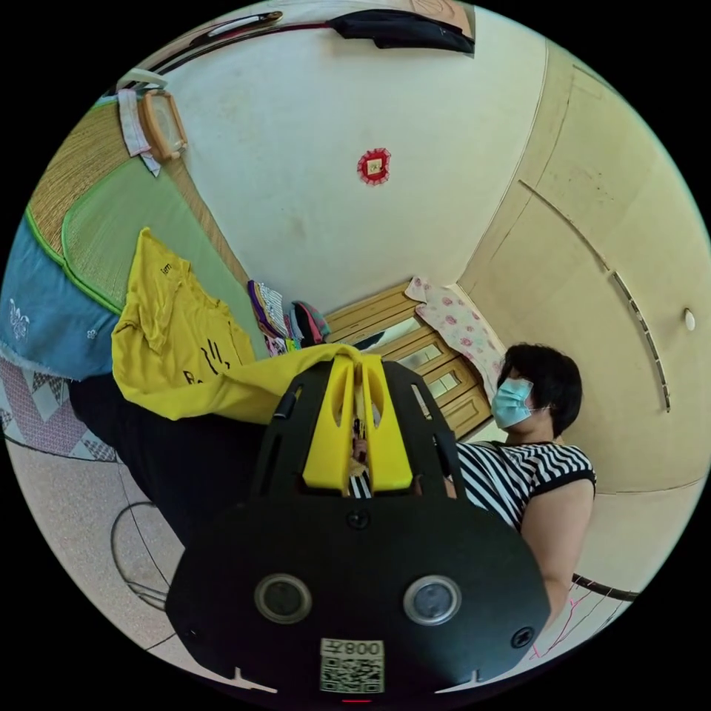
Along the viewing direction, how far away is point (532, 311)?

213.9 cm

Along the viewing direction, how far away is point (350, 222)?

146.0 cm

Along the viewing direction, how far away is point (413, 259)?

225.0 cm

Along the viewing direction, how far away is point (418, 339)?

232.8 cm

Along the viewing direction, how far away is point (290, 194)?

104.0 cm

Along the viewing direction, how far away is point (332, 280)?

199.9 cm

